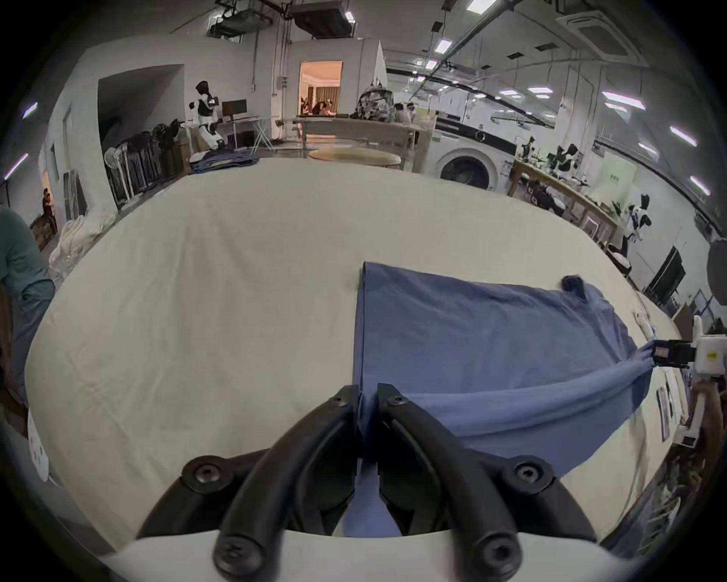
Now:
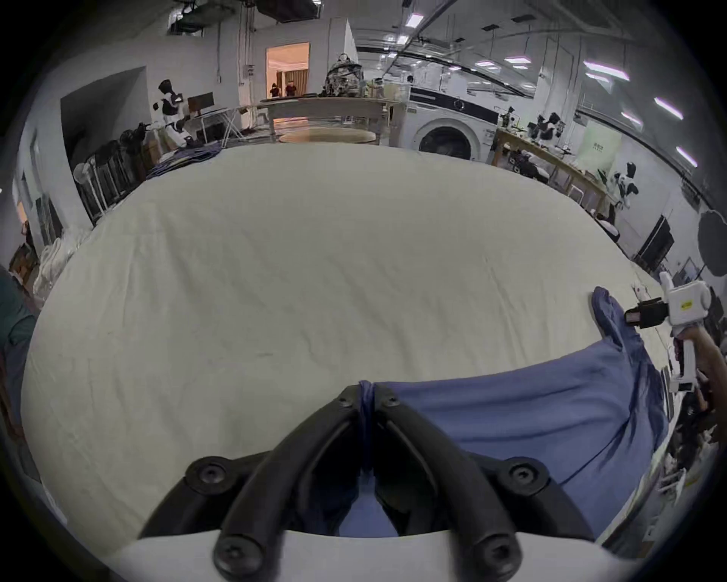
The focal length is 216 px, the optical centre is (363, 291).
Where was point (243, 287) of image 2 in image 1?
[288, 276]
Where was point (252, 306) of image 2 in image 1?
[295, 291]
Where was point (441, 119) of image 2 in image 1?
[463, 149]
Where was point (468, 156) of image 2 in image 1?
[486, 185]
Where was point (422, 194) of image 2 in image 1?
[438, 218]
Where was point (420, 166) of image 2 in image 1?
[440, 192]
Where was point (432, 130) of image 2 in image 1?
[453, 159]
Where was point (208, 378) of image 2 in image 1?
[252, 341]
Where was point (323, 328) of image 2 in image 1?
[352, 312]
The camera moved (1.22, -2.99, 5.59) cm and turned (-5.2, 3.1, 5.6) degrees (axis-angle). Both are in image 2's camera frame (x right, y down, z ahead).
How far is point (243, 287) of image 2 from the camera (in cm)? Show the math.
Same point in image 1: (288, 276)
Lens distortion: too large to triangulate
Estimated depth ≈ 21.0 cm
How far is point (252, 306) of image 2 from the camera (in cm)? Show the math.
Same point in image 1: (295, 291)
Lens distortion: too large to triangulate
Estimated depth ≈ 19.7 cm
